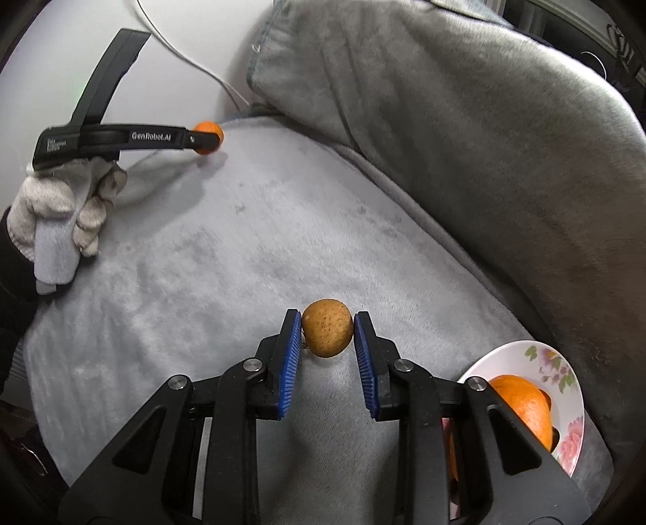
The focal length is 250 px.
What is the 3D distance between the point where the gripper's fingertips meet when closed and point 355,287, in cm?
5.5

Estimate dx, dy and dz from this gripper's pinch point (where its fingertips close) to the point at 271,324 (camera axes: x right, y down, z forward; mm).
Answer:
(-36, 10, 29)

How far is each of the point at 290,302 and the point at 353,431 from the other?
0.10 metres

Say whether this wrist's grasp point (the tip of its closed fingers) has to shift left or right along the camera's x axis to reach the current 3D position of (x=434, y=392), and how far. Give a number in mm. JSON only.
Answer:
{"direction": "right", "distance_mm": 33}

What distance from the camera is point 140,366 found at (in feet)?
0.41

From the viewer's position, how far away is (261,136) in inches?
11.21

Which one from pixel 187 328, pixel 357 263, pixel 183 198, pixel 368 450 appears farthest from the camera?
pixel 183 198

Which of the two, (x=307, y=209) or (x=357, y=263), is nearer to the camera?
(x=357, y=263)

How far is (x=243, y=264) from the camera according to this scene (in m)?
0.18

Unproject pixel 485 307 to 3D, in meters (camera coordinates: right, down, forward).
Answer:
(0.136, 0.044, 0.174)

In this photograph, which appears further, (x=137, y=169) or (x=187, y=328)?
(x=137, y=169)

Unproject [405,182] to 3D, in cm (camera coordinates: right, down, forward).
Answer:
(8.1, -7.3, 23.2)

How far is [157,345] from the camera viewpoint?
0.14 m

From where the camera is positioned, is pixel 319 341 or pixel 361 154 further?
pixel 361 154

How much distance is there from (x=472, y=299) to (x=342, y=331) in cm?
12.9

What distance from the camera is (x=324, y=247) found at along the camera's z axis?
7.71 inches

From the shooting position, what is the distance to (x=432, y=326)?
0.16m

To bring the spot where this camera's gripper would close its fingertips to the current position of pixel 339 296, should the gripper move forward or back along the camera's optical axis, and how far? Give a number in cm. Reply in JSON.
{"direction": "forward", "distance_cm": 4.4}

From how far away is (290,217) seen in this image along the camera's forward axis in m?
0.21

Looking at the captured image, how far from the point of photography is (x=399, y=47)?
0.460 feet

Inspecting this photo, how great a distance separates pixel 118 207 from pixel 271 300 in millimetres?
214

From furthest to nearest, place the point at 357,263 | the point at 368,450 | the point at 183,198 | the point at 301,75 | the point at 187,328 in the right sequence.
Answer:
the point at 301,75, the point at 183,198, the point at 357,263, the point at 187,328, the point at 368,450

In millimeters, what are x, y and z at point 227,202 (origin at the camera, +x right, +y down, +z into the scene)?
(-91, -49, 218)

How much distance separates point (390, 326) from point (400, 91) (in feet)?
0.60

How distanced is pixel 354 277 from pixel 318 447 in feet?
0.40

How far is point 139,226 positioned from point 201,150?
0.10 metres

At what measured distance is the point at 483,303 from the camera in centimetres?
17.6
